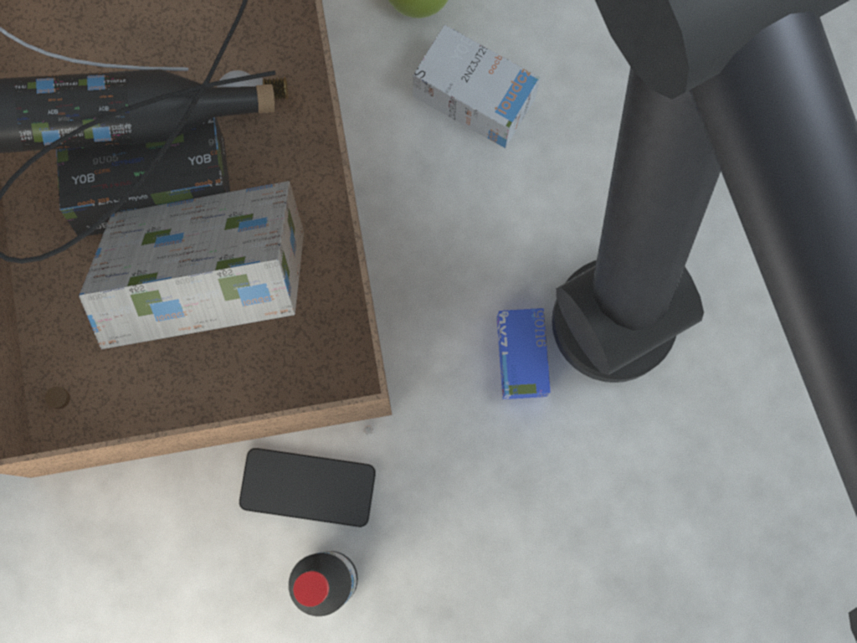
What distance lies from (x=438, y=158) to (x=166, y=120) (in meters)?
0.31

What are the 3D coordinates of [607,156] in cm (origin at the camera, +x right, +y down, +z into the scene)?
(20.5, -19.0, 136.9)

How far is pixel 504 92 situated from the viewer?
1310 mm

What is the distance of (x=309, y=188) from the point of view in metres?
1.36

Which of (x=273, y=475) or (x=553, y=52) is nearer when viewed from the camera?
(x=273, y=475)

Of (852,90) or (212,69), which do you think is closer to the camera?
(212,69)

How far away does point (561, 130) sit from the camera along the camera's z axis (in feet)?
4.51

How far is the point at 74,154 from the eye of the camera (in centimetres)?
128.9

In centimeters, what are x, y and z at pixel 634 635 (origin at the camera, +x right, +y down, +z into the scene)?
(22.1, 33.6, 127.6)

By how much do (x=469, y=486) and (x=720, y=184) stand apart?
447 millimetres

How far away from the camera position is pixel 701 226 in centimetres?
135.5

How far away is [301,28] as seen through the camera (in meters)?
1.39

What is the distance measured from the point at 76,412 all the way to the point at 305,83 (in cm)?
45.3

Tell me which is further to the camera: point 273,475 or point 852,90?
point 852,90

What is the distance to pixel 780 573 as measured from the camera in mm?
1288

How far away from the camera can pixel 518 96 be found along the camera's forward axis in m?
1.31

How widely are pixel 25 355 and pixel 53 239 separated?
13.5 centimetres

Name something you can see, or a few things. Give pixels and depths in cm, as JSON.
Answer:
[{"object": "bottle", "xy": [103, 94], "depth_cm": 121.7}]
